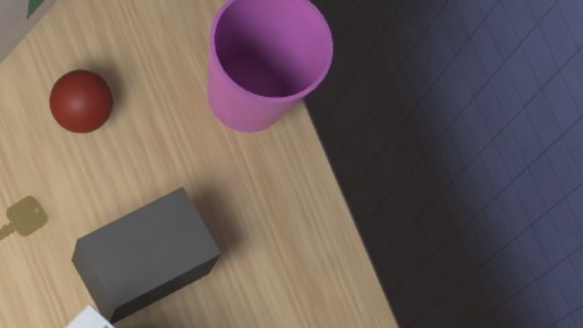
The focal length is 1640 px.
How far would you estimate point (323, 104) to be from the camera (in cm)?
166.6

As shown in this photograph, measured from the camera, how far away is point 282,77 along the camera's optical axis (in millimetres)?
1138

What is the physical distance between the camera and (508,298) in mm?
1384

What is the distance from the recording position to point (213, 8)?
3.787 ft

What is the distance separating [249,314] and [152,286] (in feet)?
0.292

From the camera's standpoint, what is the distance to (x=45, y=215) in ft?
3.542

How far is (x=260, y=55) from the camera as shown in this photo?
1138 mm

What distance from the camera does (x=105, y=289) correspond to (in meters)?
1.021

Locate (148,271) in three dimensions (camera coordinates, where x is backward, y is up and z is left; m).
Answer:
(-1.030, -0.068, 0.090)

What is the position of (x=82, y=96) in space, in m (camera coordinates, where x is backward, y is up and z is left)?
(-1.069, 0.044, 0.137)

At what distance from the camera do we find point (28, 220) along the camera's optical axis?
107.6cm
